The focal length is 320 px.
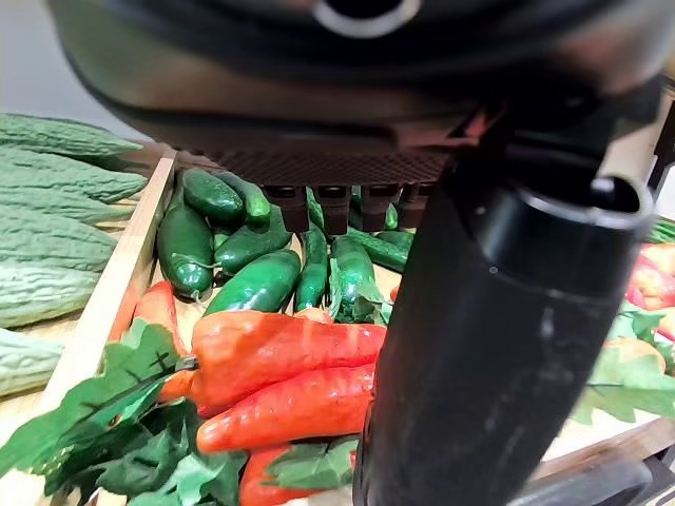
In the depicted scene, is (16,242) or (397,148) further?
(16,242)

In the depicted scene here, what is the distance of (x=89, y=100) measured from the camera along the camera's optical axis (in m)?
0.538

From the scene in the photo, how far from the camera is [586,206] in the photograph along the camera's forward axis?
0.049 m

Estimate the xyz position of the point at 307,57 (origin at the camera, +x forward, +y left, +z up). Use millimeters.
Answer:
(45, 7, 29)

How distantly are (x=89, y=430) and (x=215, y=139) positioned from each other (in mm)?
113

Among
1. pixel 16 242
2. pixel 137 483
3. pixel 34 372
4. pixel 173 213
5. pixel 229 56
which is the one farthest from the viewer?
pixel 173 213

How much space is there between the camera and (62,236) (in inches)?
10.07

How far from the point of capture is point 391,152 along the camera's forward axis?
0.219 feet

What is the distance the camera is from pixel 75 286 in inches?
8.53

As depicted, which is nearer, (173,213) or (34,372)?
(34,372)

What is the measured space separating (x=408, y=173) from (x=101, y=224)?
367 mm

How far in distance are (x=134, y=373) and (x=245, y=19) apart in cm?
12.6

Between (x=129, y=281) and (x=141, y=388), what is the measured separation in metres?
0.111

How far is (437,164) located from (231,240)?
291 mm

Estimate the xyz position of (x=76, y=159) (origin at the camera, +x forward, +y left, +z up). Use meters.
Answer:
(0.412, 0.361, 0.141)

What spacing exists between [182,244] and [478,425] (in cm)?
30.4

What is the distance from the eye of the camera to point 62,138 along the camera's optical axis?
39.7 cm

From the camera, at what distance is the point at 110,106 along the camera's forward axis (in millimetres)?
55

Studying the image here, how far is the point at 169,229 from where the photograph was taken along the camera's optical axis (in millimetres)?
312

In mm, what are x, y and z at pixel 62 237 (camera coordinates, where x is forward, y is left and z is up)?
(256, 235, 25)

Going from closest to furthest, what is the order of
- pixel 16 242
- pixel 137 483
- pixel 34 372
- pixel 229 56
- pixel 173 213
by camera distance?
pixel 229 56 < pixel 137 483 < pixel 34 372 < pixel 16 242 < pixel 173 213

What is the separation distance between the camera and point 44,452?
106 millimetres

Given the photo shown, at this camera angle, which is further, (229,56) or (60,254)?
(60,254)
